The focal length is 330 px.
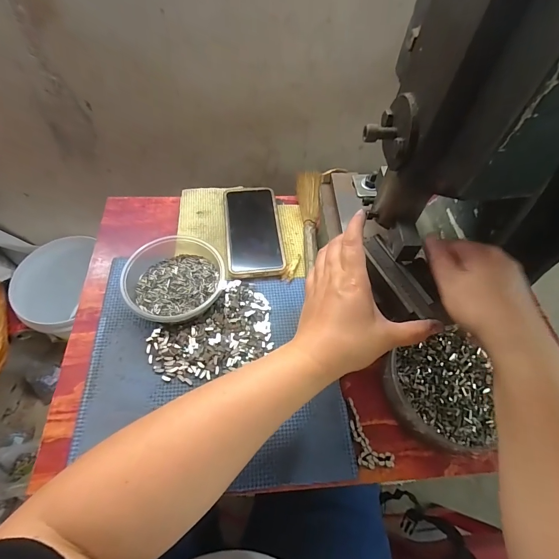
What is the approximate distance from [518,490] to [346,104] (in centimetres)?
53.2

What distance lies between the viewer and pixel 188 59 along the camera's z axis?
0.528 m

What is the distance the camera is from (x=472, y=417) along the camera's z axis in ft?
1.134

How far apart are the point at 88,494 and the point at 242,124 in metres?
0.574

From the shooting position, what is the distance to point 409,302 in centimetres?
30.7

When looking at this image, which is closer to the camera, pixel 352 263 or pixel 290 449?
pixel 352 263

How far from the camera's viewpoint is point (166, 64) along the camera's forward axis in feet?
1.771

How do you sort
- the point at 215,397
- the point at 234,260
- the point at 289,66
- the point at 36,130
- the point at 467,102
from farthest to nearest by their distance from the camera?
the point at 36,130
the point at 289,66
the point at 234,260
the point at 215,397
the point at 467,102

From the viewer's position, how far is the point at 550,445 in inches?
9.16

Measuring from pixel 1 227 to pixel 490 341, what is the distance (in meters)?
1.198

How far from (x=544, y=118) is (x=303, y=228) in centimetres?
33.2

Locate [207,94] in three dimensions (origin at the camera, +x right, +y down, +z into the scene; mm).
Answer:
(-124, -318, 571)

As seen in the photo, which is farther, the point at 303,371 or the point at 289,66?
the point at 289,66

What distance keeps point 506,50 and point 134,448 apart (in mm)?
329

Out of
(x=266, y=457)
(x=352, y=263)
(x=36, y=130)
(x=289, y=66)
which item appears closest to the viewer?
(x=352, y=263)

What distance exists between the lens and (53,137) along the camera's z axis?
0.671 meters

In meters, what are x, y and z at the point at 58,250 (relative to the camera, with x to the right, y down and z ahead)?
(-0.627, -0.084, 0.946)

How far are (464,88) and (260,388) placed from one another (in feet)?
0.801

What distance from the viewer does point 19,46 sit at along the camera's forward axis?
1.763 ft

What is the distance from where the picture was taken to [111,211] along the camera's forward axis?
491 mm

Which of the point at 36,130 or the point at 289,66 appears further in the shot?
the point at 36,130

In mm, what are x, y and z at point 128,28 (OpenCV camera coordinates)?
(-225, -374, 496)

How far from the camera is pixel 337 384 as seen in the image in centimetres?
36.7
